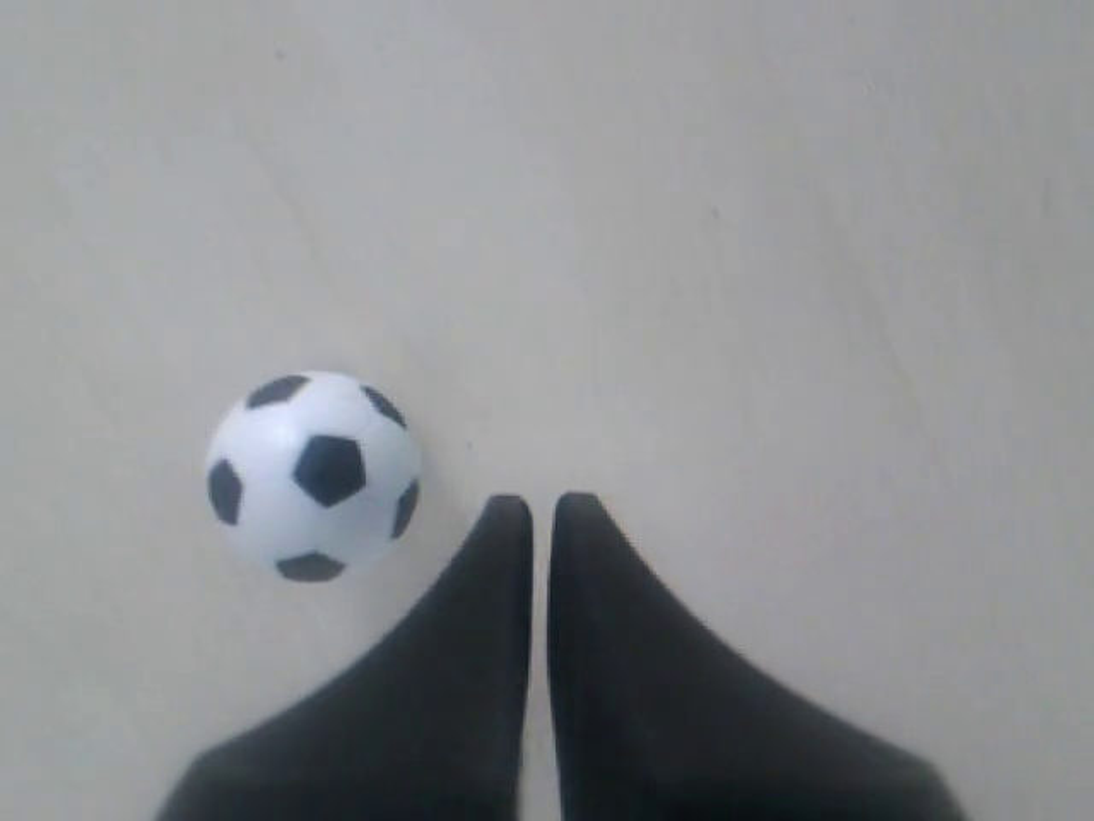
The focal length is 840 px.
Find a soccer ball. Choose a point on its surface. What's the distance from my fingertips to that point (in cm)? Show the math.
Where the fingertips would meet: at (555, 596), depth ≈ 12.0 cm
Soccer ball: at (313, 476), depth ≈ 12.7 cm
Ahead = object depth - fingertip depth = 12.7 - 12.0 = 0.7 cm
Right of the fingertips ≈ -3.6 cm
Down from the fingertips ≈ -1.6 cm
Distance = √(ahead² + right² + down²) = √(0.7² + (-3.6)² + (-1.6)²) = 4.0 cm
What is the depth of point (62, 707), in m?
0.200
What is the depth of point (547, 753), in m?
0.183
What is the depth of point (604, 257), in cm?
14.0
